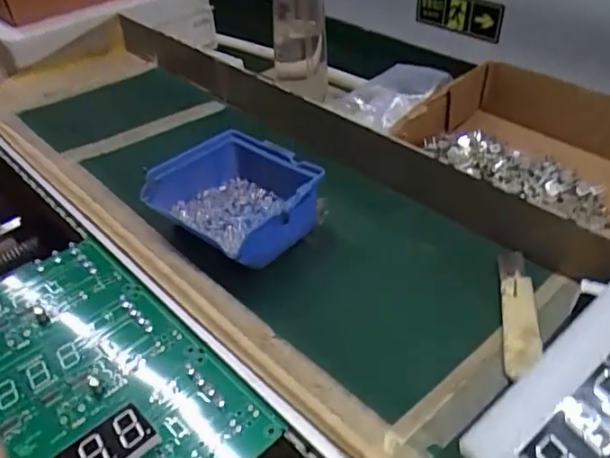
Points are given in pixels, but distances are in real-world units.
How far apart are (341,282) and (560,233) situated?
0.15 m

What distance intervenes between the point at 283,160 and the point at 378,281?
0.11 m

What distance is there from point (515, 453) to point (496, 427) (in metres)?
0.01

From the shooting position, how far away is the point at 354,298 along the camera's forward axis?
402mm

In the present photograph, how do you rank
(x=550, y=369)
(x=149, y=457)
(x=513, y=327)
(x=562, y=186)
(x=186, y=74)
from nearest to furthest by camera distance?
(x=550, y=369), (x=149, y=457), (x=513, y=327), (x=562, y=186), (x=186, y=74)

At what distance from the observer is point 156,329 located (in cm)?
36.2

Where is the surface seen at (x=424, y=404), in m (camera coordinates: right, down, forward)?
(0.065, 0.095, 0.300)

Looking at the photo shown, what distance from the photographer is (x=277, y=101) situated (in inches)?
20.87

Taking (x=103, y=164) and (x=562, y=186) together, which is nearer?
(x=103, y=164)

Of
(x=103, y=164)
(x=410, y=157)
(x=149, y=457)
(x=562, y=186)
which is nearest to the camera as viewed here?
(x=149, y=457)

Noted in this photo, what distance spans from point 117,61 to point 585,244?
57.3cm

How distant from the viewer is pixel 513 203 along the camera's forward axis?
0.37 m

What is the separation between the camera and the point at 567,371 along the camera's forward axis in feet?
0.83

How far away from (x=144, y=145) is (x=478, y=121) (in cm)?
43.5

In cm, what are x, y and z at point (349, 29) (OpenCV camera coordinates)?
(22.7, -101.7, 279.6)

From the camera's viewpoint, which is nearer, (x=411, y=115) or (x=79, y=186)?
(x=79, y=186)

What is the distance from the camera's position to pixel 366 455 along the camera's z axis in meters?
0.28

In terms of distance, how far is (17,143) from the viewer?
0.53 metres

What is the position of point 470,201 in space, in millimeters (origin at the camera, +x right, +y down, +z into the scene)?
(120, -20, 398)

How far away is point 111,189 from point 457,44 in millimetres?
2413

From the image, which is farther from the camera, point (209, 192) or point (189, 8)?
point (189, 8)

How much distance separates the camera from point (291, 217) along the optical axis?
0.37m

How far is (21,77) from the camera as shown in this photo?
64.9cm
